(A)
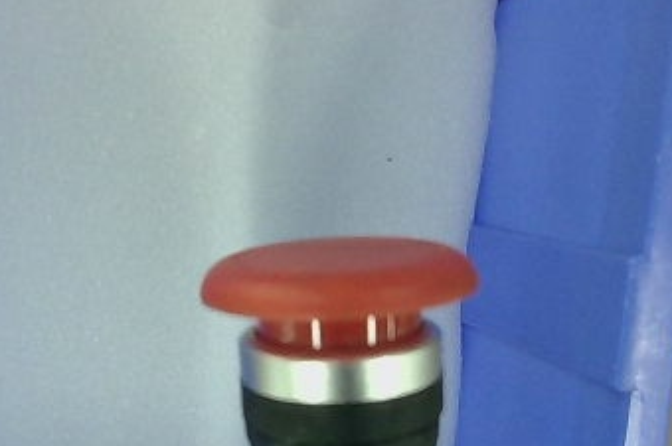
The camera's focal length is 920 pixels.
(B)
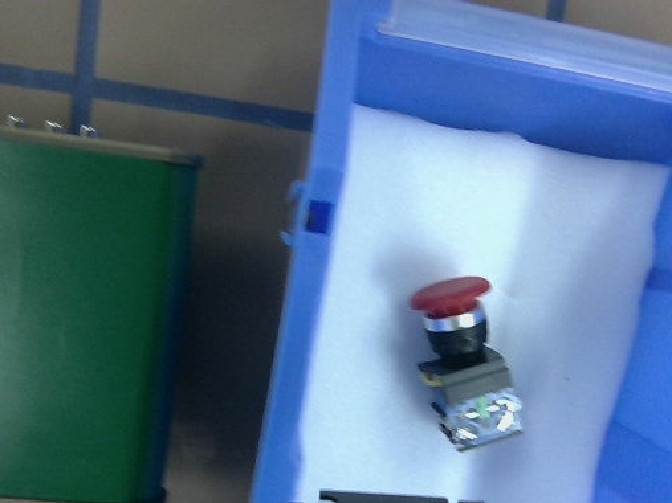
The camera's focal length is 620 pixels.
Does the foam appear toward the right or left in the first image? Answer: left
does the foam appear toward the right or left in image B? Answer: right
